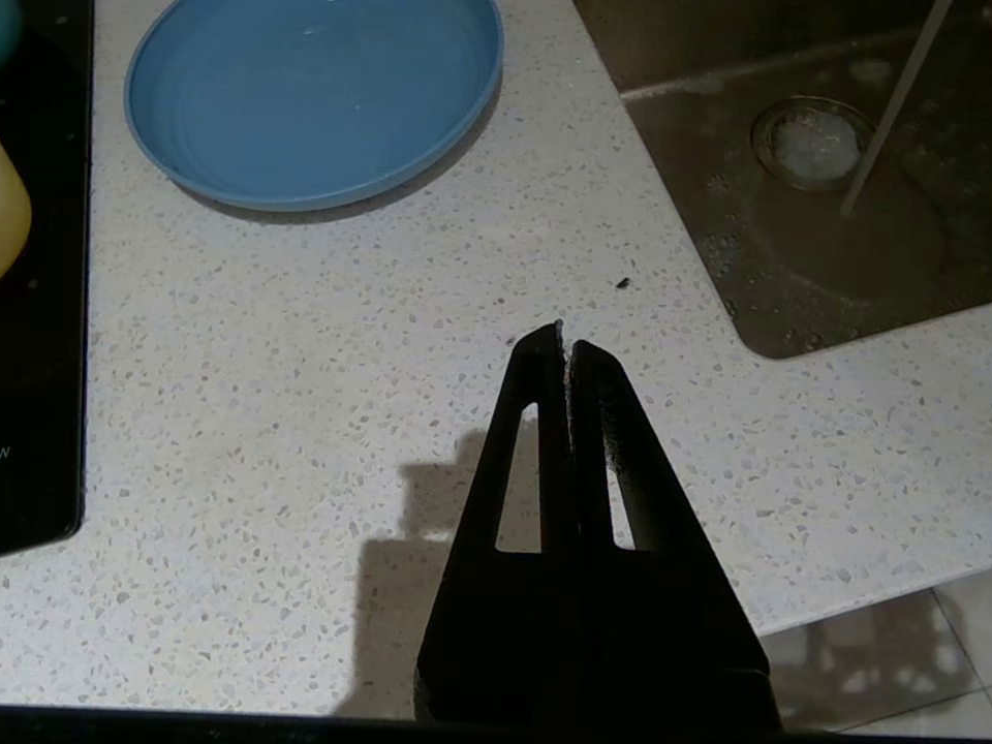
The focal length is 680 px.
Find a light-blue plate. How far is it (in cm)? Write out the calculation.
Pixel: (311, 92)
Opposite edges: (124, 107), (488, 107)
Apparent span = 488 − 124 = 364 px
Physical span ≈ 18.7 cm
Distance from the camera = focal length × physical span / apparent span = 680 × 18.7 / 364 = 34.9 cm
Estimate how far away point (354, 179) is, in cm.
34.6
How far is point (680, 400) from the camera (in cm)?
28.4
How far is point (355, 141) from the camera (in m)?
0.359
